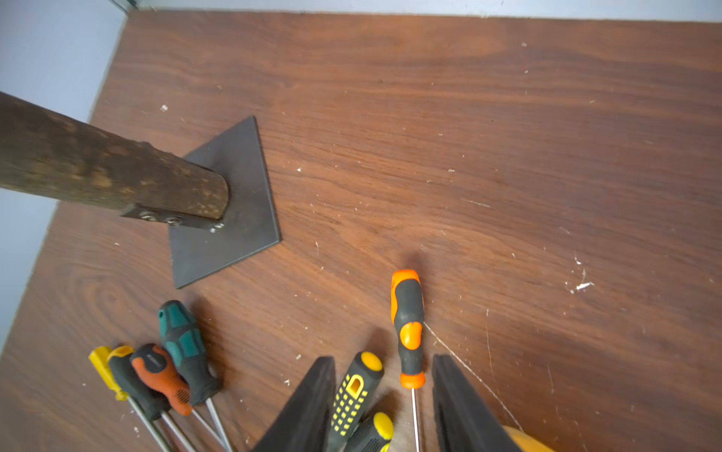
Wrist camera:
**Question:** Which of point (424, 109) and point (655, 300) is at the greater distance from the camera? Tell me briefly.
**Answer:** Point (424, 109).

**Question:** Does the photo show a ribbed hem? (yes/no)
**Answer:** no

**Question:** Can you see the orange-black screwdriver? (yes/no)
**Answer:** yes

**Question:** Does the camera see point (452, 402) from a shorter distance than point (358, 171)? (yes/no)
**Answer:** yes

